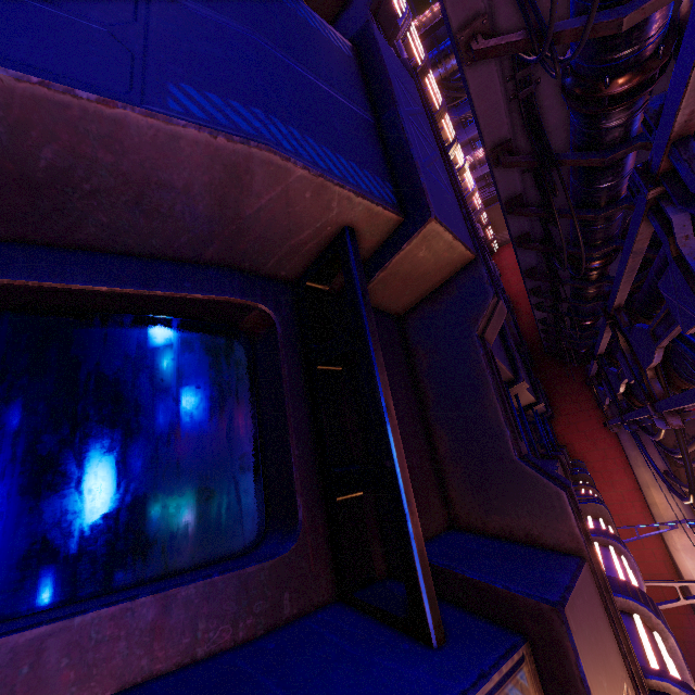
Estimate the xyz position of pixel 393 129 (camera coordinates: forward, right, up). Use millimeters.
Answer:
(1819, 242, 1140)

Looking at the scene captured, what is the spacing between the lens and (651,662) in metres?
1.95

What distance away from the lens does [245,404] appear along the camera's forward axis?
1630 mm

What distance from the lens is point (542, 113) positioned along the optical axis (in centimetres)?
523

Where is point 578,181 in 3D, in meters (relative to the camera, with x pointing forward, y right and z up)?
(5.74, 3.81, 2.73)

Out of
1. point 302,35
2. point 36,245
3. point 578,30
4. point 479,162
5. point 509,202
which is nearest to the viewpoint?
point 36,245

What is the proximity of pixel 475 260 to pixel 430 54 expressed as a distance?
40386mm

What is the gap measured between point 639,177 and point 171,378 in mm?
4856

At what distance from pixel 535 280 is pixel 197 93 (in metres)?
10.4

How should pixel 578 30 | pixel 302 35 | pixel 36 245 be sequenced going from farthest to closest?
pixel 578 30
pixel 302 35
pixel 36 245

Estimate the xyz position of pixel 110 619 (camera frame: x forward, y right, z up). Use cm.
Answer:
(97, -66, -76)

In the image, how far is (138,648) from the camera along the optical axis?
97cm

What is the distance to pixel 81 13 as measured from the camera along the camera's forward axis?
1.08 metres

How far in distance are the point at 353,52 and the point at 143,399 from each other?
2.25m

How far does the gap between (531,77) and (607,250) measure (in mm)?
4253

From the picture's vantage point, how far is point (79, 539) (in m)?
1.15

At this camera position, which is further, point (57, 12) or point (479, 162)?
point (479, 162)

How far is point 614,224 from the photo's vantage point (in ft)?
21.9

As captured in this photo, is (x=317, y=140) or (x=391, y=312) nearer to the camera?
(x=317, y=140)

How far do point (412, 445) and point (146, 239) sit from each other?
1506 millimetres

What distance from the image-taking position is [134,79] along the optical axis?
107cm

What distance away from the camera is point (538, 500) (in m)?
1.58

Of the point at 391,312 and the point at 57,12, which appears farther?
the point at 391,312
